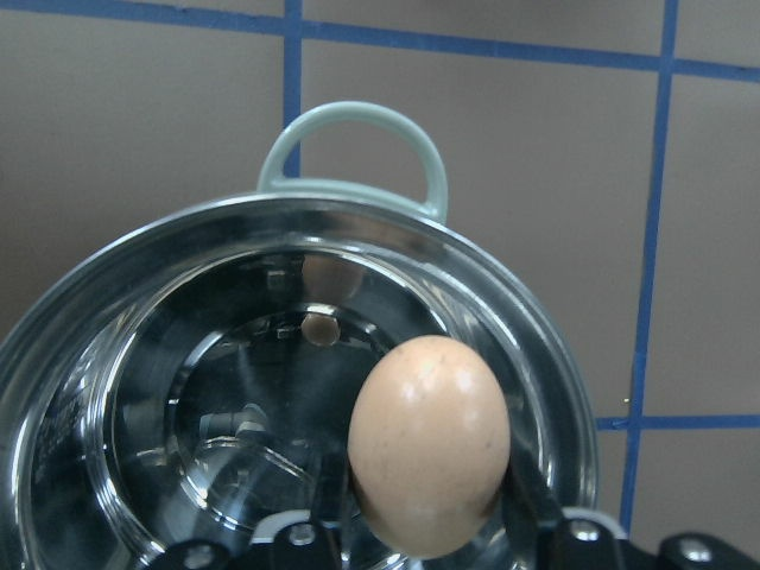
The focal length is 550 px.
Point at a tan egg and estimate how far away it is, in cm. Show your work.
Location: (429, 434)
Opposite edges: (348, 447), (508, 447)
Span in pixels = 508 - 348 = 160 px
Real span ~ 4.2 cm
Depth = focal length * real span / span in pixels = 550 * 4.2 / 160 = 14.4 cm
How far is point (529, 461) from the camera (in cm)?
14.8
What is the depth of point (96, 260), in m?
0.178
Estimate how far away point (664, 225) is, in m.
0.370
